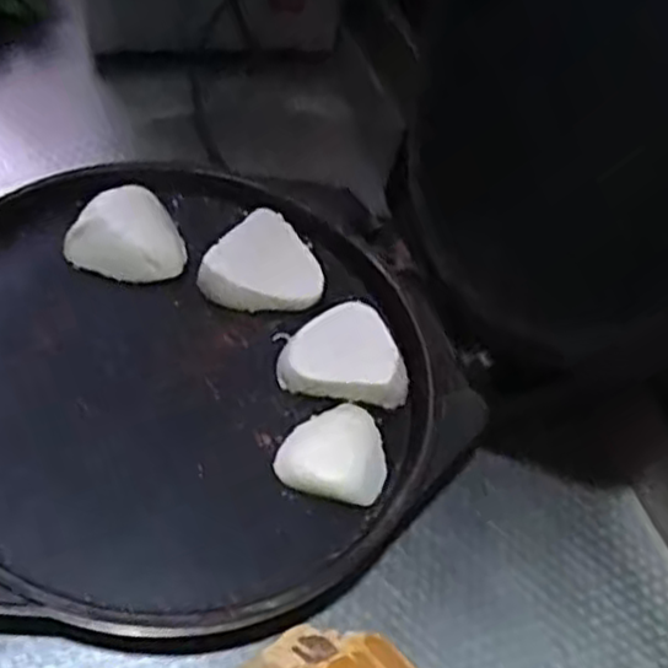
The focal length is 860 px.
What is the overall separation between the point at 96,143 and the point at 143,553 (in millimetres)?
440

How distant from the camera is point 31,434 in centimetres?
53.5

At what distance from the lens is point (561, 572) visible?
608 millimetres

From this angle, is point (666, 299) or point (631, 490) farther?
point (631, 490)

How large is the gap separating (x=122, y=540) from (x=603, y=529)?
0.346 m

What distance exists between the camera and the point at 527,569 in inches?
23.72

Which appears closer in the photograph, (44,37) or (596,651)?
(596,651)

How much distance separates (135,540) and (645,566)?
36.0 cm

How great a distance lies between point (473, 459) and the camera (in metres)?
0.633

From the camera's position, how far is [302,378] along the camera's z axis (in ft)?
1.933

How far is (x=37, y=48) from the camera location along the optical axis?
78.9 cm

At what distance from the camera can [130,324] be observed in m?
0.603

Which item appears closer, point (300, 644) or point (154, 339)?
point (300, 644)

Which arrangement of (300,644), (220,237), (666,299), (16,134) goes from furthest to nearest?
1. (16,134)
2. (220,237)
3. (666,299)
4. (300,644)

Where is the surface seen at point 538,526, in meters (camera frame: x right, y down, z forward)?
(0.143, 0.138, 0.623)

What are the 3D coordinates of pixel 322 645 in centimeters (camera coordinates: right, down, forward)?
(-0.7, 19.7, 52.8)

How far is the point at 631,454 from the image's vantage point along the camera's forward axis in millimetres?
644

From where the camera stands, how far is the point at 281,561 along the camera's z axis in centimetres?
50.7

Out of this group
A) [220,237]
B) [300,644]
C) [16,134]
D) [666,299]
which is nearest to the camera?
[300,644]

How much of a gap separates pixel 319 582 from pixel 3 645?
201 mm

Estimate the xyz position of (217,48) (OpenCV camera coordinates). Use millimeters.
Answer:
(-111, -260, 830)

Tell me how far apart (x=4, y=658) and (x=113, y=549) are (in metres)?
0.100

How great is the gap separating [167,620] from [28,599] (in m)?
0.079
